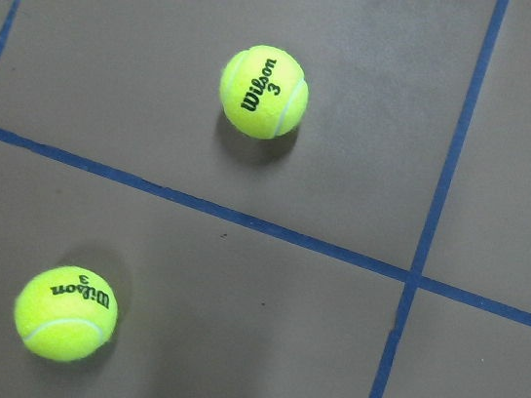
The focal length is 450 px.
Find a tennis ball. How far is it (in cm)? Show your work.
Pixel: (264, 90)
Edges: (249, 49), (278, 135)
Size in pixels = sqrt((278 - 249)**2 + (135 - 49)**2) = 91 px
Actual size ~ 6.5 cm
Distance from the camera = focal length * actual size / size in pixels = 450 * 6.5 / 91 = 32.1 cm
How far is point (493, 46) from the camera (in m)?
0.391
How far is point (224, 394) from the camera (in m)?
0.363
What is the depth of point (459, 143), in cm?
38.2
